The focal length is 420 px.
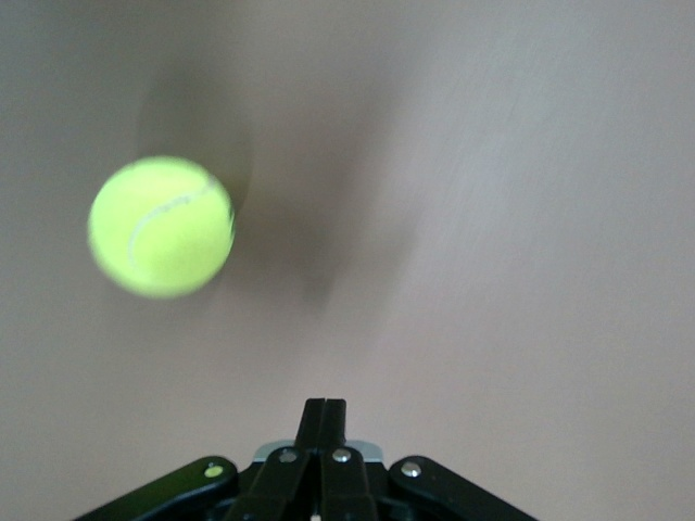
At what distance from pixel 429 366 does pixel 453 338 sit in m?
0.020

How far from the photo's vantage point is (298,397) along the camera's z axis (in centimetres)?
23.4

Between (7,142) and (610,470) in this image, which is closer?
(7,142)

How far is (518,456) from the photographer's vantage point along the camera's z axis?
243 mm

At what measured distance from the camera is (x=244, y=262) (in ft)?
0.690

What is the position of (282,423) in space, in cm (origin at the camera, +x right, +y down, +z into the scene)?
(-3.9, 9.1, 24.0)

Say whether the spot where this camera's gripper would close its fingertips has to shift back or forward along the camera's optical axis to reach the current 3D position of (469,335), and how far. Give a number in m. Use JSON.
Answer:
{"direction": "forward", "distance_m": 0.058}

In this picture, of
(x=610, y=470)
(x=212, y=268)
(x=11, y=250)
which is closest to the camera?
(x=212, y=268)

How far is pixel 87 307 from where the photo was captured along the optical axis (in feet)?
0.731

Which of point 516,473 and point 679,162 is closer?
point 679,162

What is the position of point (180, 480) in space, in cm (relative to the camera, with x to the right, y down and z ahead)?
(-4.3, 5.5, 10.6)

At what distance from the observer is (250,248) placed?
0.681ft

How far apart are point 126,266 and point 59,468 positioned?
0.176m

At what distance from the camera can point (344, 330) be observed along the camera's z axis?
0.222m

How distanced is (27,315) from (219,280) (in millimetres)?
111

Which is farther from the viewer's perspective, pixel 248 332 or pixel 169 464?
pixel 169 464

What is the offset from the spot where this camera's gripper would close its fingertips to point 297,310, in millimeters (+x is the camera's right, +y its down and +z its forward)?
(-18, -38, 56)

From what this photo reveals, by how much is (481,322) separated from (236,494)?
0.502 feet

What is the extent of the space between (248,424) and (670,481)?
0.804 ft

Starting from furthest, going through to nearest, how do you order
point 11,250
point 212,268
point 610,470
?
1. point 610,470
2. point 11,250
3. point 212,268

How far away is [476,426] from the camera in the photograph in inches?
9.36

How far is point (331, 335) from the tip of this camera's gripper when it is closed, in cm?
6.4

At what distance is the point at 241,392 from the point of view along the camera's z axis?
0.773ft

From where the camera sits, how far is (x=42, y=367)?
0.774ft

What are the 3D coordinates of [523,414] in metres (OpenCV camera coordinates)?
(0.097, 0.084, 0.235)

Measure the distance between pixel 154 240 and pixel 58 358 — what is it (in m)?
0.128

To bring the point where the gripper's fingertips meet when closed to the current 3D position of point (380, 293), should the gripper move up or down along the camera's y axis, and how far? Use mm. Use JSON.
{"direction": "up", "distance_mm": 48}
